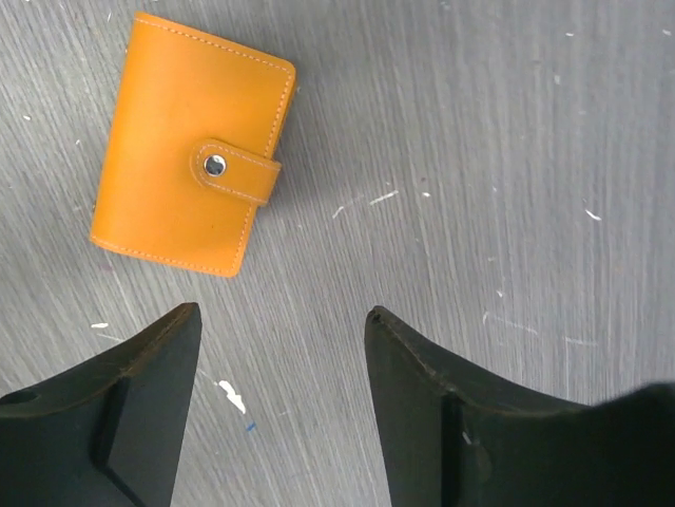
Depth of the spot at x=373, y=322 from the viewer? [centimeters] roughly 13.3 cm
How far off is the spot at x=300, y=398 from whoever took this picture? [centimeters] roughly 28.8 cm
Work out how far the spot at x=544, y=317 is from the camera's viewpoint. [centimeters] roughly 31.4 cm
Report the point-to-point distance between the spot at x=575, y=364 and the spot at x=432, y=346. [centimeters] roughly 27.7 cm
Give me the depth of the spot at x=432, y=346. [centimeters] roughly 10.8 cm
